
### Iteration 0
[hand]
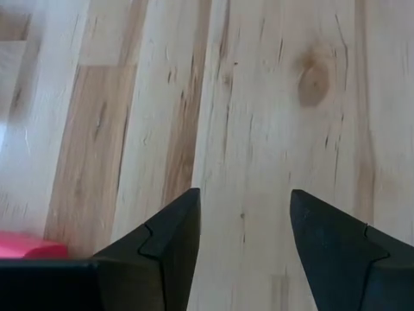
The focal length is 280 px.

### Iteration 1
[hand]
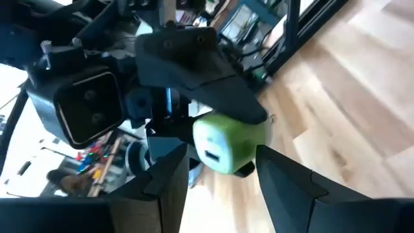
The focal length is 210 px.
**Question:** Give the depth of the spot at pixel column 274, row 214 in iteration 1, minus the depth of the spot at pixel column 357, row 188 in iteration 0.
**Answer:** -6.1 centimeters.

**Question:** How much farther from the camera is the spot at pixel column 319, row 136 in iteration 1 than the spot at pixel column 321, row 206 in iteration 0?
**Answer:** 23.3 centimeters.

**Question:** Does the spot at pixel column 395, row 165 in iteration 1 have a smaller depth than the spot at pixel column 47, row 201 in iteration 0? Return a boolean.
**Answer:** False

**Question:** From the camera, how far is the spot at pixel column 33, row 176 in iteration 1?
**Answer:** 314.6 centimeters.

